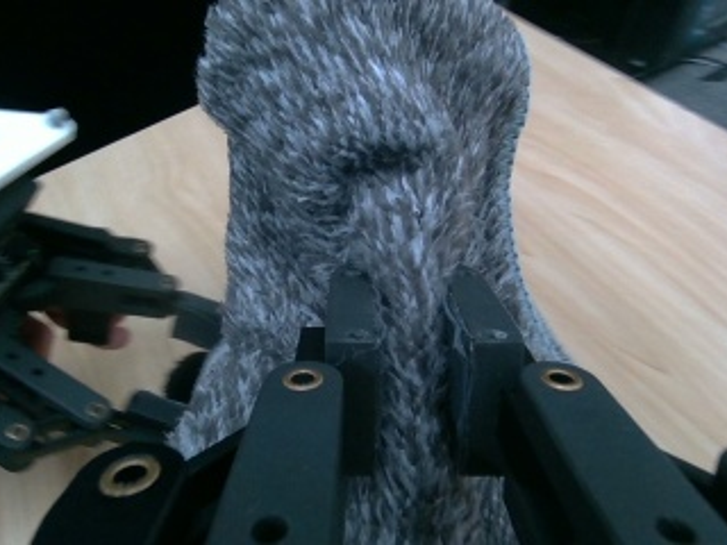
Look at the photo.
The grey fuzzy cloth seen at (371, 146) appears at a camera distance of 3.6 inches.
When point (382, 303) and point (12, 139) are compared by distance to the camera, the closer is point (382, 303).
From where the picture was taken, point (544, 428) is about 2.4 inches away.
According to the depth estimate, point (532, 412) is 2.6 inches from the camera.
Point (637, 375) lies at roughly 10.2 inches from the camera.
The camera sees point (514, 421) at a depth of 2.8 inches.
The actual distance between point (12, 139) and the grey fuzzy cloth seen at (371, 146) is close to 5.0 inches.
